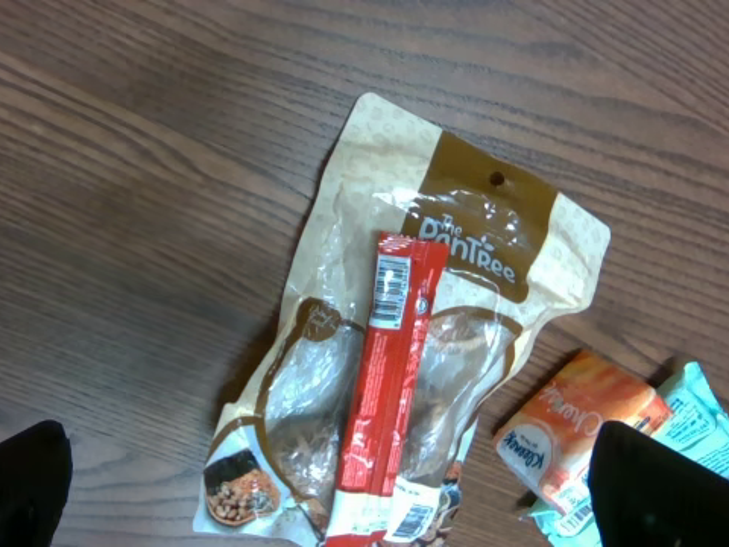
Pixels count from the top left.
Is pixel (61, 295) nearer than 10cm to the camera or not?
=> Nope
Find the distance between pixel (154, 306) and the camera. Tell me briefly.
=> Maybe 23.5cm.
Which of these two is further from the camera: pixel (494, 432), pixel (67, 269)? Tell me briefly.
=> Pixel (494, 432) is more distant.
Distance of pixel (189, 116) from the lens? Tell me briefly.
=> The depth is 22.1cm.
